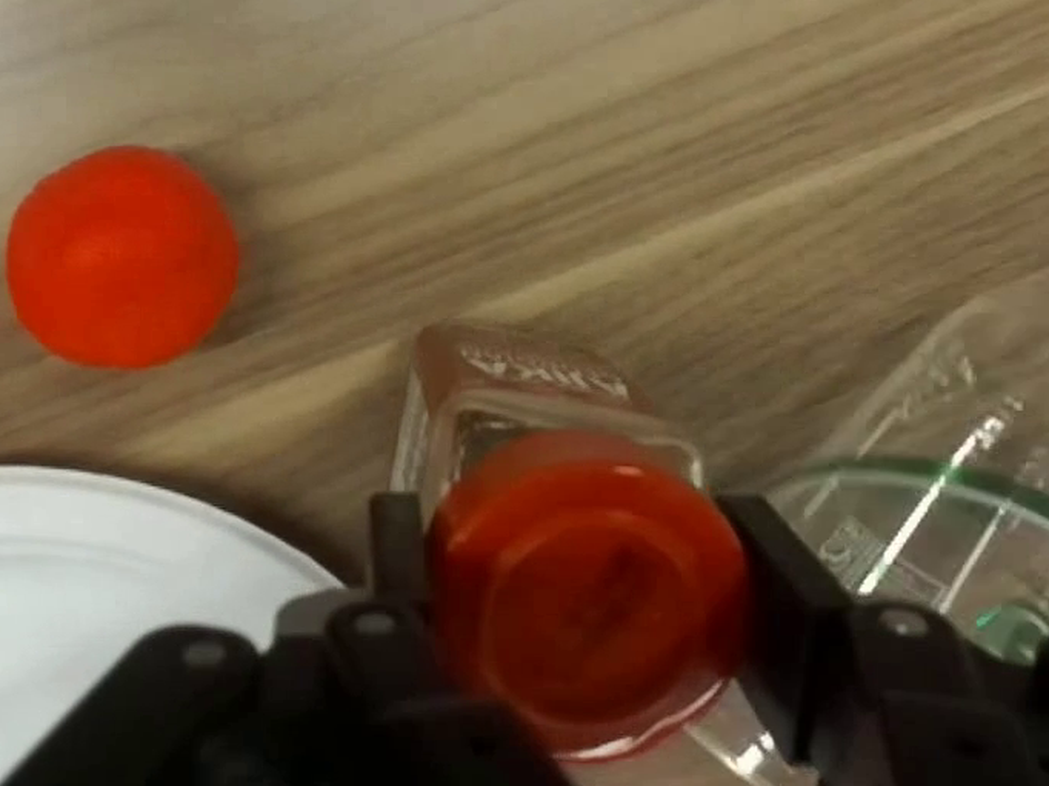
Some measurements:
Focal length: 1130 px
A grasp on the red plushy requires a jaw opening of about 4.5 centimeters.
The estimated depth of the red plushy from the camera is 19.9 centimeters.
